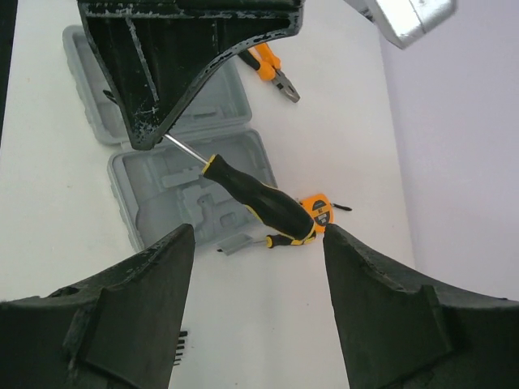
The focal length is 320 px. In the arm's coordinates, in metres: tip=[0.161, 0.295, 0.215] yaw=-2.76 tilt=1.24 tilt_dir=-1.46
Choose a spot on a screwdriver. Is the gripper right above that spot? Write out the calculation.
Screwdriver: at (276, 210)
Where the gripper would land: (126, 253)
Gap right in the image ≈ 0.040 m
Gap up in the image ≈ 0.019 m
Image right, in the arm's axes = (cos(yaw), sin(yaw)) = (cos(-2.76), sin(-2.76)) = (-0.928, -0.372)
Image up, in the arm's axes = (-sin(yaw), cos(yaw)) = (0.372, -0.928)
Move = gap right * image right + gap up * image up = 0.040 * (-0.928, -0.372) + 0.019 * (0.372, -0.928) = (-0.030, -0.033) m
Goal = tip + move = (0.161, 0.295) + (-0.030, -0.033) = (0.131, 0.262) m
Length of the move = sqrt((-0.030)^2 + (-0.033)^2) = 0.045 m
Lined up (within 0.02 m)? 0.045 >= 0.02, so no
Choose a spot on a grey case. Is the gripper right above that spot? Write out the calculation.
Grey case: at (160, 190)
Where the gripper would land: (126, 253)
Gap right in the image ≈ 0.027 m
Gap up in the image ≈ 0.068 m
Image right, in the arm's axes = (cos(yaw), sin(yaw)) = (cos(-2.76), sin(-2.76)) = (-0.928, -0.372)
Image up, in the arm's axes = (-sin(yaw), cos(yaw)) = (0.372, -0.928)
Move = gap right * image right + gap up * image up = 0.027 * (-0.928, -0.372) + 0.068 * (0.372, -0.928) = (0.000, -0.073) m
Goal = tip + move = (0.161, 0.295) + (0.000, -0.073) = (0.161, 0.222) m
Length of the move = sqrt(0.000^2 + (-0.073)^2) = 0.073 m
Lined up (within 0.02 m)? 0.073 >= 0.02, so no
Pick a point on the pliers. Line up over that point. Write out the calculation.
Pliers: at (262, 60)
Where the gripper would land: (126, 253)
Gap right in the image ≈ 0.167 m
Gap up in the image ≈ 0.295 m
Image right, in the arm's axes = (cos(yaw), sin(yaw)) = (cos(-2.76), sin(-2.76)) = (-0.928, -0.372)
Image up, in the arm's axes = (-sin(yaw), cos(yaw)) = (0.372, -0.928)
Move = gap right * image right + gap up * image up = 0.167 * (-0.928, -0.372) + 0.295 * (0.372, -0.928) = (-0.045, -0.336) m
Goal = tip + move = (0.161, 0.295) + (-0.045, -0.336) = (0.116, -0.041) m
Length of the move = sqrt((-0.045)^2 + (-0.336)^2) = 0.339 m
Lined up before moving (within 0.02 m)? 0.339 >= 0.02, so no
